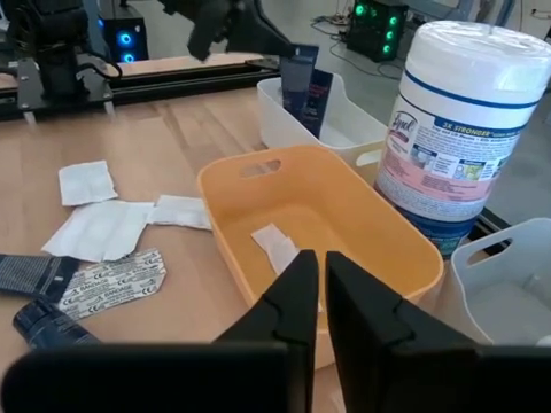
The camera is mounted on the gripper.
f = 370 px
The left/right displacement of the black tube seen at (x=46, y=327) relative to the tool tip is 0.188 m to the left.
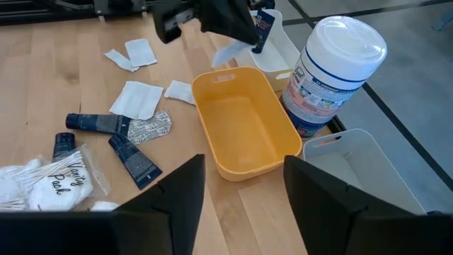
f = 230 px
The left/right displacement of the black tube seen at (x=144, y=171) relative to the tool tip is 0.149 m to the left.
